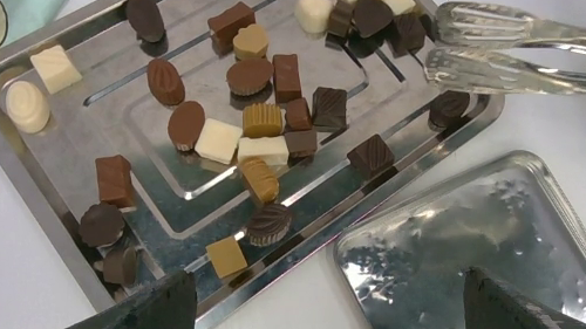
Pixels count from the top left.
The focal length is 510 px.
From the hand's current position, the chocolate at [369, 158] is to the right.
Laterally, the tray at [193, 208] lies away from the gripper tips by 9.7 cm left.
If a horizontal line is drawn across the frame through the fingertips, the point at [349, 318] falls below it.
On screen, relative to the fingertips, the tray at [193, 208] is higher.
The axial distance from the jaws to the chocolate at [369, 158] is 18.8 cm.
